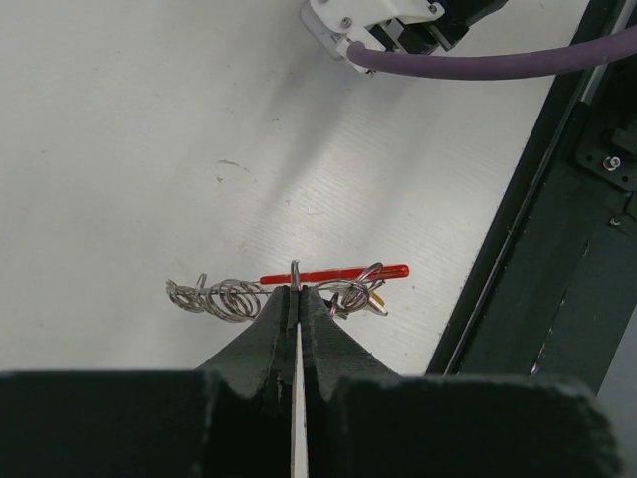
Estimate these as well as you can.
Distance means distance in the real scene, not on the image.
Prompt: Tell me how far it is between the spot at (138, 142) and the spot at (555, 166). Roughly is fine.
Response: about 38 cm

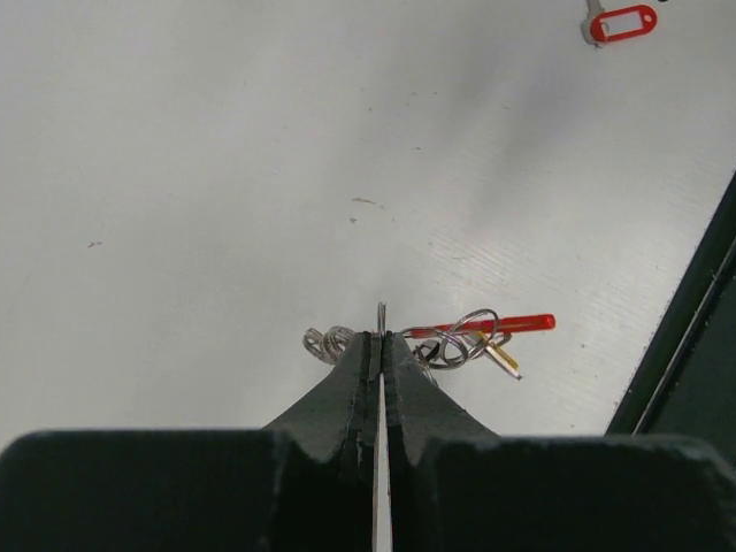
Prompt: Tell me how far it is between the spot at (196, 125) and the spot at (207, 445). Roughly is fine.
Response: about 41 cm

